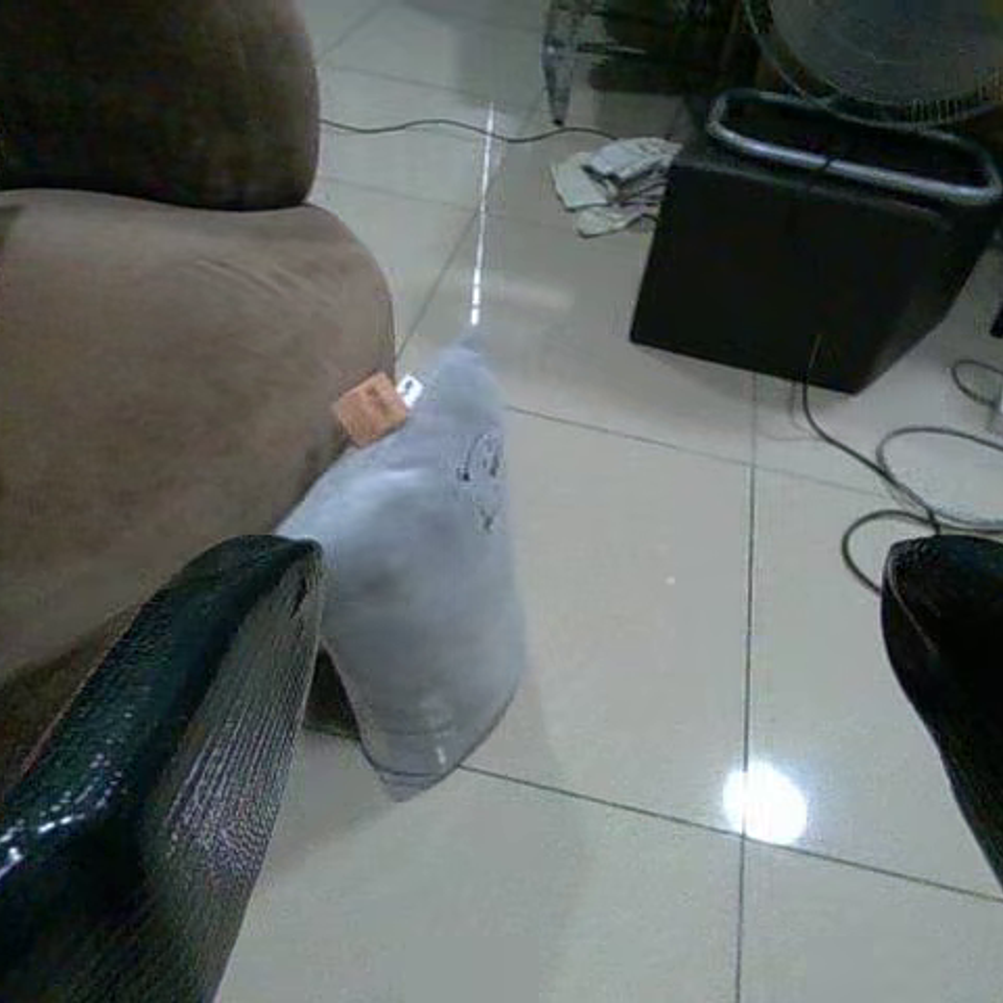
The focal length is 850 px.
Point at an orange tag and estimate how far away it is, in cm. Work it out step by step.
Position in the image: (368, 412)
Edges: (345, 427), (397, 392)
Size in pixels = sqrt((397 - 345)^2 + (427 - 392)^2) = 63 px
True size: about 4.5 cm
Depth = focal length * true size / size in pixels = 850 * 4.5 / 63 = 60.7 cm
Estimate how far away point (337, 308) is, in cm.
72.3
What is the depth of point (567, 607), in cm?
97.2
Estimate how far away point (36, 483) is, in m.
0.53
